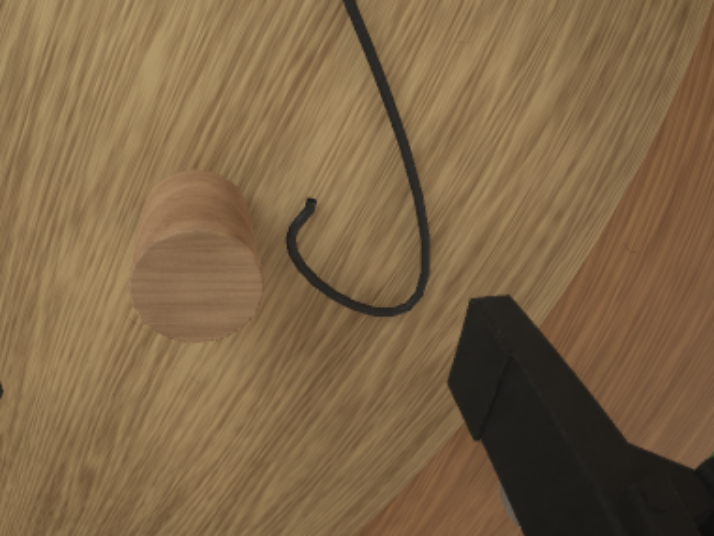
The depth of the surface at (578,274) is 9 in.
From where the picture was taken, the cylinder seen at (195,259) is about 5 in away.
Of the surface at (446,47) and the surface at (308,285), the shallower in depth is the surface at (446,47).
The range from the camera to the surface at (426,66) is 6 in.
From the look of it, the surface at (133,355) is 7 in from the camera.
The surface at (626,381) appears at a camera distance of 11 in.
In this image, the depth of the surface at (476,36) is roughly 6 in.
